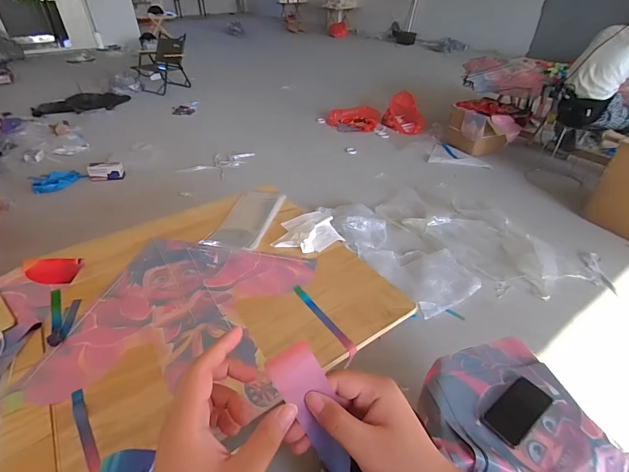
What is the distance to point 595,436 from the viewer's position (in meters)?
0.705

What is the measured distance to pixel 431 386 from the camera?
0.789 meters

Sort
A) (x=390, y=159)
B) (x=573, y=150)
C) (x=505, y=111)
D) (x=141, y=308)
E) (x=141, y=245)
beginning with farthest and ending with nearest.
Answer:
(x=390, y=159), (x=505, y=111), (x=573, y=150), (x=141, y=245), (x=141, y=308)

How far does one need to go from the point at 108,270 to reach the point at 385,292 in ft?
2.463

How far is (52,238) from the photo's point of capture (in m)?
1.811

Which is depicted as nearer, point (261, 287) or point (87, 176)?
point (261, 287)

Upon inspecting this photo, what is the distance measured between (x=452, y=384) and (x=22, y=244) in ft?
6.776

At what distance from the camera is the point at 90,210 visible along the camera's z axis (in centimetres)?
201.7

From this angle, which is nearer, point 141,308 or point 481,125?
point 141,308

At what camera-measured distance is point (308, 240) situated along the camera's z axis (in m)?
1.030

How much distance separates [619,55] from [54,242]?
2752mm

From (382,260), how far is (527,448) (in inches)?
42.38

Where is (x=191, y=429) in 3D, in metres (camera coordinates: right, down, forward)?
(-0.088, 0.138, 0.246)

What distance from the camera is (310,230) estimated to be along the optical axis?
1.056 meters

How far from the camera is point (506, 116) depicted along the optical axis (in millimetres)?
2098

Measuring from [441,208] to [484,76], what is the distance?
99.0 centimetres

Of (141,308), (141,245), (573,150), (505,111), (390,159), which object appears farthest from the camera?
(390,159)

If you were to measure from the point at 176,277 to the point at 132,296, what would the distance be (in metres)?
0.113

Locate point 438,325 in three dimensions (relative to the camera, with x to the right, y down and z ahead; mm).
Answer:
(514, 371, 1441)

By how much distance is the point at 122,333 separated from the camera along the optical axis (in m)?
0.785

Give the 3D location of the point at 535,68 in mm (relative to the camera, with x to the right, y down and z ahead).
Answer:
(1372, -1037, 2163)

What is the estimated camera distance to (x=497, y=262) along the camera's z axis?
1.661 m

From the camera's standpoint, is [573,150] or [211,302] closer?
[211,302]
